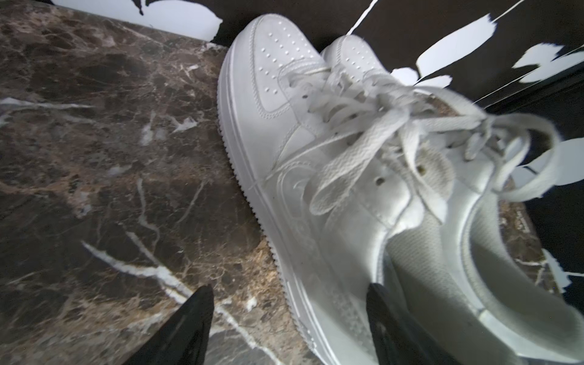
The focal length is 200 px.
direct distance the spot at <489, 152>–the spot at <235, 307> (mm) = 187
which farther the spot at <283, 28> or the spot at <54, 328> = spot at <283, 28>
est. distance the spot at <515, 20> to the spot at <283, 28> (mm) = 326
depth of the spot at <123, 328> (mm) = 122
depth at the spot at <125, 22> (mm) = 173
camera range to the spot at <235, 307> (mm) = 150
